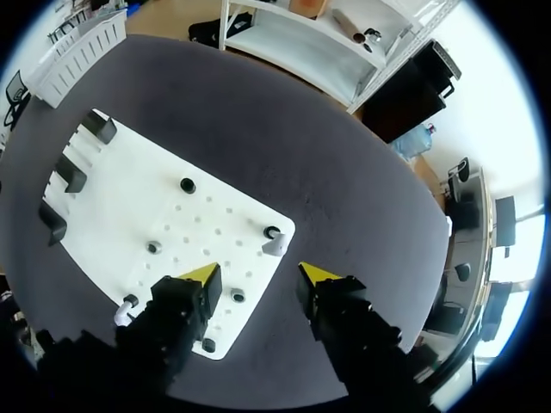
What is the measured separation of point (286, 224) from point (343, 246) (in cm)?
6.9

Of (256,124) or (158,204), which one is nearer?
(158,204)

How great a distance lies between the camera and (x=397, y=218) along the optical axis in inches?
7.81

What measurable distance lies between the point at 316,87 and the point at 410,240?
137.1 cm

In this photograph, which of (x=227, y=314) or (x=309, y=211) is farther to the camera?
(x=309, y=211)

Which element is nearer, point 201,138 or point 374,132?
point 201,138

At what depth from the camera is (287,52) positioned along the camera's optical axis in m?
1.041

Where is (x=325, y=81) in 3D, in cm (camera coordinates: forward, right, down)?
(104.6, 43.4, -85.8)

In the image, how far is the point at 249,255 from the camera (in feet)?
0.481

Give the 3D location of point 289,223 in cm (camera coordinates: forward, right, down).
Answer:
(15.9, 2.2, 2.0)

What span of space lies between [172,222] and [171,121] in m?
0.105

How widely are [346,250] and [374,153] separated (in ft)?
0.449

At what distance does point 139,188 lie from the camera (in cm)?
13.6

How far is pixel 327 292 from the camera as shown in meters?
0.074

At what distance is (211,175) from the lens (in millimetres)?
158

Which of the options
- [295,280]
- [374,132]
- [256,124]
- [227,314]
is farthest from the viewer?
[374,132]

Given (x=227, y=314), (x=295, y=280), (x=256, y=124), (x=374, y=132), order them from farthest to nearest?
(x=374, y=132) → (x=256, y=124) → (x=295, y=280) → (x=227, y=314)

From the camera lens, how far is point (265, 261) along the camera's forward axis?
148 millimetres

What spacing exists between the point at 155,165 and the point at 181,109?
0.230 feet

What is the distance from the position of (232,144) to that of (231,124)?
0.98 inches

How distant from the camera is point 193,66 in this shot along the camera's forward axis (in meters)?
0.179

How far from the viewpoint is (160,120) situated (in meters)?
0.157

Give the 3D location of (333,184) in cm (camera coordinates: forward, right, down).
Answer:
(18.3, 7.2, -1.7)
